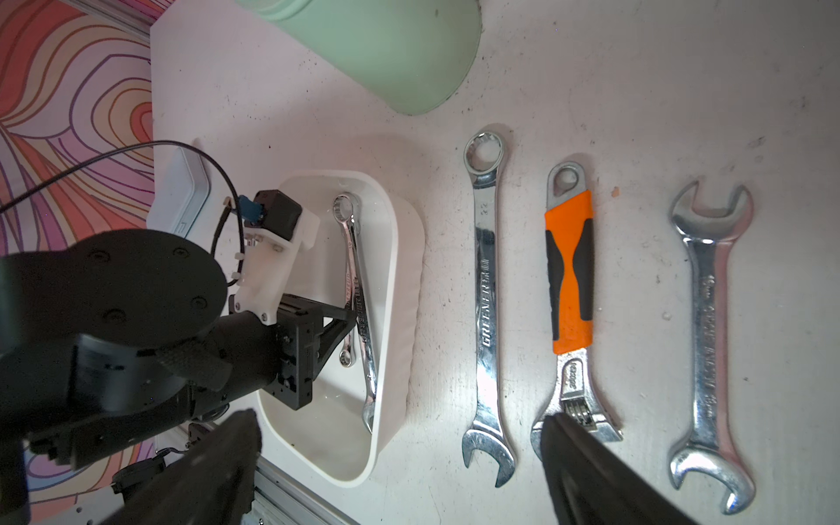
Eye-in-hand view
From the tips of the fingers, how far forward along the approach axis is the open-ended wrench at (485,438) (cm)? 9
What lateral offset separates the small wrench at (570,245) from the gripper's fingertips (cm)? right: 11
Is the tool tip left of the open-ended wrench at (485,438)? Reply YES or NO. YES
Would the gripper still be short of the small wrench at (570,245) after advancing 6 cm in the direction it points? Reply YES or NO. YES
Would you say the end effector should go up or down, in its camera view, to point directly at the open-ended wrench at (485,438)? down
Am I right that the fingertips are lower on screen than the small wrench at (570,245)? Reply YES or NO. YES
